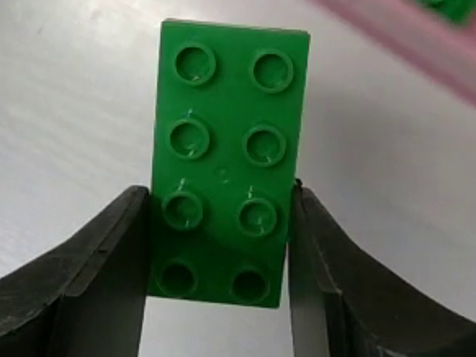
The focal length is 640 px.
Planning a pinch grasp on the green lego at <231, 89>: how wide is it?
3 centimeters
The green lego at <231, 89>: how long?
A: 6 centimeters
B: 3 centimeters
A
